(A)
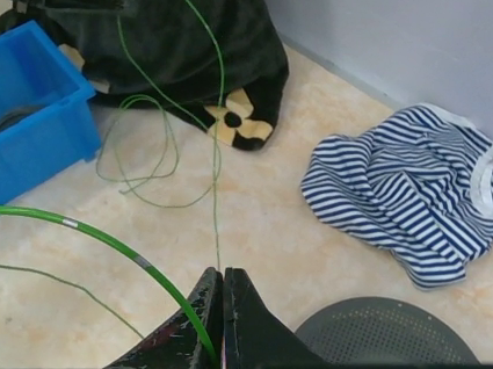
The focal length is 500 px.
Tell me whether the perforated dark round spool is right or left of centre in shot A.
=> Right.
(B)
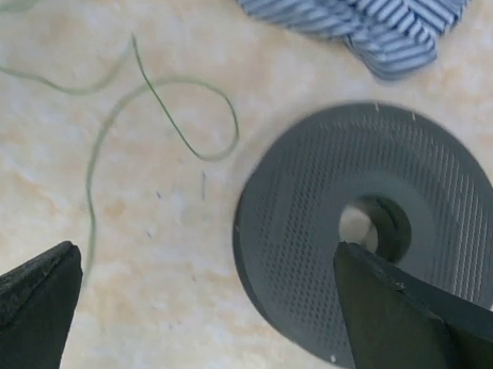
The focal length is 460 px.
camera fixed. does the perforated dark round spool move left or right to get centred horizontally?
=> Left.
